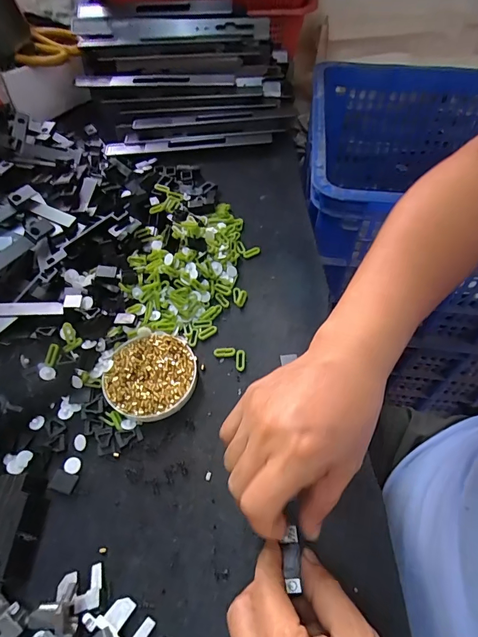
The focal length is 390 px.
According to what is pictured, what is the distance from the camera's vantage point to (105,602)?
240 millimetres

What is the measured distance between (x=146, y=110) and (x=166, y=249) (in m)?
0.279

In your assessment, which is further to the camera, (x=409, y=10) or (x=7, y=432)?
(x=409, y=10)

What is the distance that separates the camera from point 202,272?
1.257 ft

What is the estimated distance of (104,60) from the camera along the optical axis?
0.541 meters

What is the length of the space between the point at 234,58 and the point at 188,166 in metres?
0.176

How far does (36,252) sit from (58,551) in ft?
0.895

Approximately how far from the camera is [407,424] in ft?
1.377

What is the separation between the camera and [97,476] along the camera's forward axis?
0.289 metres

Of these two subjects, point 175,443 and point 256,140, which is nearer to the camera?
point 175,443

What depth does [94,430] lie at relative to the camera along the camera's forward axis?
0.309 metres

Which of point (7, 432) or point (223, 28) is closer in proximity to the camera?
point (7, 432)

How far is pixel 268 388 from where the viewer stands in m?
0.238

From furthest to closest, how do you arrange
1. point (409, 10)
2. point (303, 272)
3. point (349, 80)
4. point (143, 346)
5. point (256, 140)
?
point (409, 10) > point (349, 80) > point (256, 140) > point (303, 272) > point (143, 346)

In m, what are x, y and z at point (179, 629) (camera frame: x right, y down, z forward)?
(-0.035, 0.185, 0.235)

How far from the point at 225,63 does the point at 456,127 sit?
1.316 feet

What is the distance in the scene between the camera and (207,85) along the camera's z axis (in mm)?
533

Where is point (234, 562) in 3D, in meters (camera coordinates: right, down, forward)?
(-0.003, 0.157, 0.255)

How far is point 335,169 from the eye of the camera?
76.7cm

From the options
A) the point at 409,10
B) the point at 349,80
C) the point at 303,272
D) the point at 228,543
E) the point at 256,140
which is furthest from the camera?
the point at 409,10

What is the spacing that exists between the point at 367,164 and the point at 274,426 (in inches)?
26.45

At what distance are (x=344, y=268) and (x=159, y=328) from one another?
10.51 inches

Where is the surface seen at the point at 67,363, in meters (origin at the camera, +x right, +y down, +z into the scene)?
(-0.140, 0.036, 0.322)
